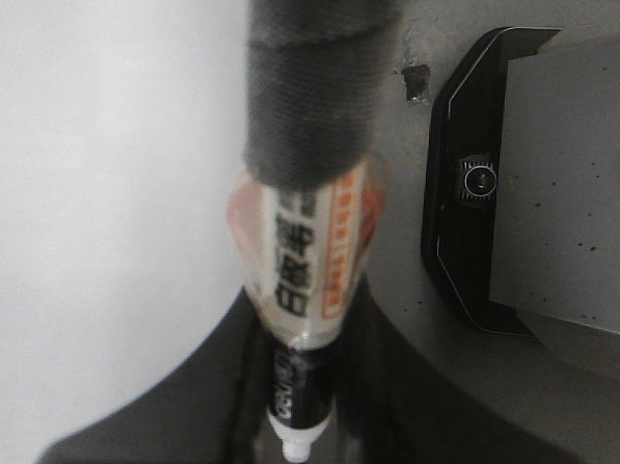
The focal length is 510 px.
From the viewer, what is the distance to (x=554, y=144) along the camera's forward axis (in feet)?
2.171

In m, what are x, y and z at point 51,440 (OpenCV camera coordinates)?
(-0.129, 0.104, 0.261)

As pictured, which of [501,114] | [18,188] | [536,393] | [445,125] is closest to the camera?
[18,188]

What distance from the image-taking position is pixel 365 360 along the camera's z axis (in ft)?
0.288

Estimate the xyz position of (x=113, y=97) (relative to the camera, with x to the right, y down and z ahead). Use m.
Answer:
(-0.103, -0.071, 0.266)

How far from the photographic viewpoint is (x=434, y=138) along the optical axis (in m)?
0.961

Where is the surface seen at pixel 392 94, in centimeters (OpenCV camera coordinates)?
(16.2, -27.0, 99.5)

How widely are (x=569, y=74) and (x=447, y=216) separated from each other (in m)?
0.321

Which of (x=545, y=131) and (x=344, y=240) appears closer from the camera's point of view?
(x=344, y=240)

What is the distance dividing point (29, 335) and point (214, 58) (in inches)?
7.40

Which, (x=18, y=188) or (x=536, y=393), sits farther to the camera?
(x=536, y=393)

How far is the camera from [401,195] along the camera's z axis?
3.322 feet

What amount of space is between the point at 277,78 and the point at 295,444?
7.7 cm

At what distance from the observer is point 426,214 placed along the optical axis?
3.237 feet

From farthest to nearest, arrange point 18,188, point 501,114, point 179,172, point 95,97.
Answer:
point 501,114
point 179,172
point 95,97
point 18,188

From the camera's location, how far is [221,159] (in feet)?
1.087

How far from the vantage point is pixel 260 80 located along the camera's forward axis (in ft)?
0.285

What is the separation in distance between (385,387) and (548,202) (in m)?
0.661

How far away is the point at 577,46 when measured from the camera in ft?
2.054

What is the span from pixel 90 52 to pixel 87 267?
0.109 metres

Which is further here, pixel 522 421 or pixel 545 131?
pixel 522 421

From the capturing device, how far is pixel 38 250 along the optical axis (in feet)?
0.806

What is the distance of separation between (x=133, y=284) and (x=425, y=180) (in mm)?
794
